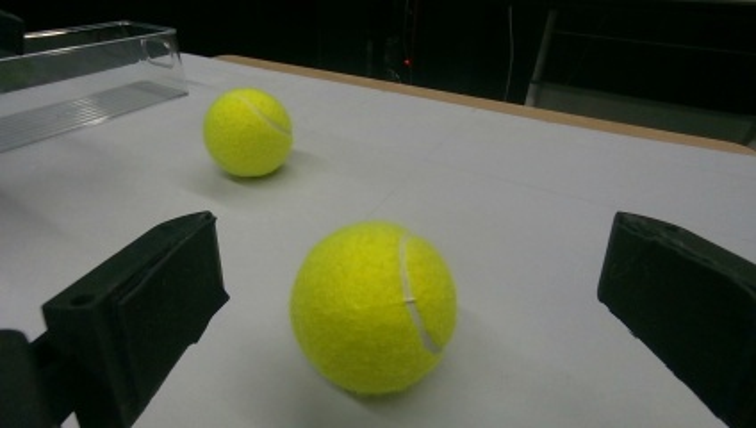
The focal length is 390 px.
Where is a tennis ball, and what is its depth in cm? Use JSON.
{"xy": [373, 291], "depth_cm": 12.7}
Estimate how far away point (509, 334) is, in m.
0.185
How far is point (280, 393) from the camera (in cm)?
16.0
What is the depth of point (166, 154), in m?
0.338
